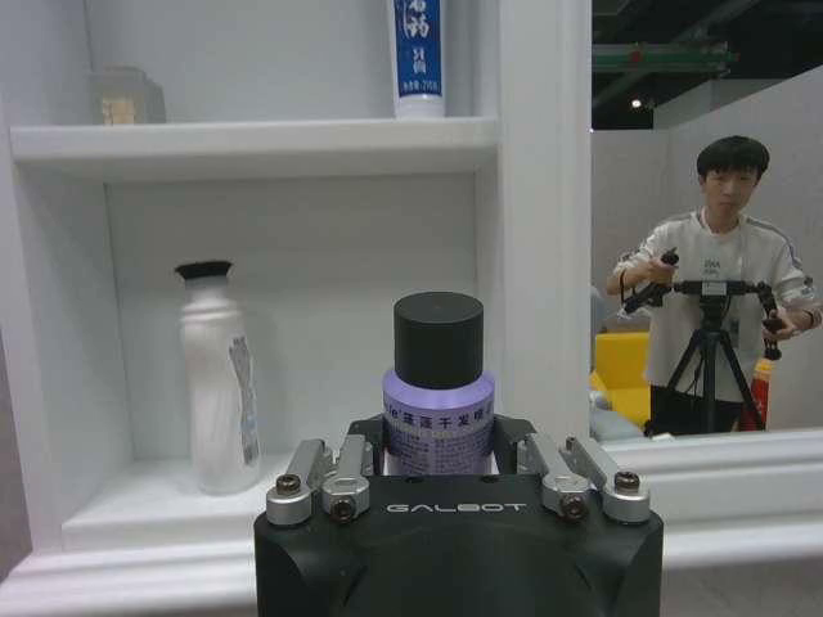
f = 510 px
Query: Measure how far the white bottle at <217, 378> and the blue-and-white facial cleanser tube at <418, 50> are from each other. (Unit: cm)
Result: approximately 24.1 cm
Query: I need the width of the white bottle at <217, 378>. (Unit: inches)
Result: approximately 1.6 in
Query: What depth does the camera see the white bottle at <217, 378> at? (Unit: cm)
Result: approximately 31.5 cm
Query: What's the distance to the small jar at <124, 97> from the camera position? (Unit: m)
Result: approximately 0.301 m
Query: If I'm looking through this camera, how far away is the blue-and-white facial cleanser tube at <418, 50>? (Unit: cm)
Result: approximately 31.7 cm
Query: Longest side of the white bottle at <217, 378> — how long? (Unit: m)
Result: approximately 0.146 m
